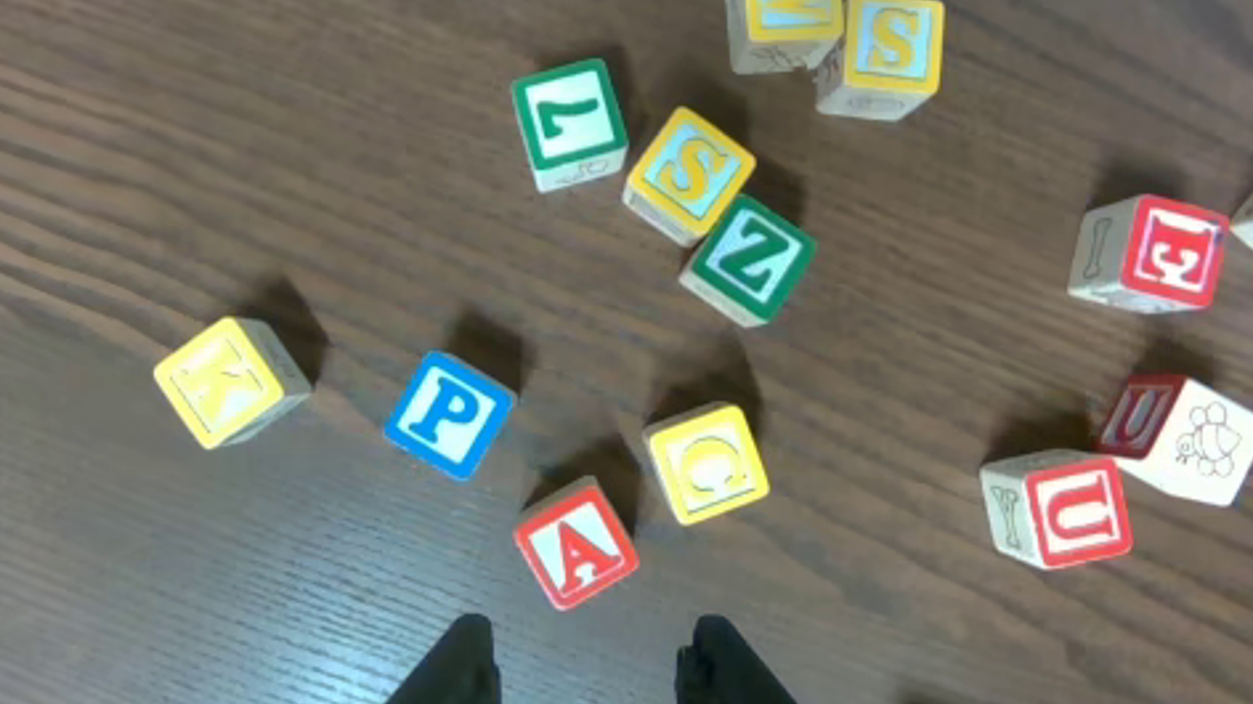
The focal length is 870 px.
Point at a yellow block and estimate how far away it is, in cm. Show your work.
Pixel: (702, 450)
Endpoints: (689, 412), (724, 510)
Span in pixels = sqrt((724 - 689)**2 + (510 - 412)**2) = 104 px
Actual span ~ 3.2 cm
Depth = focal length * actual span / span in pixels = 870 * 3.2 / 104 = 26.8 cm
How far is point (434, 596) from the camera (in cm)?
29.2
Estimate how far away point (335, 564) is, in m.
0.292
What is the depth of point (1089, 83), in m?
0.299
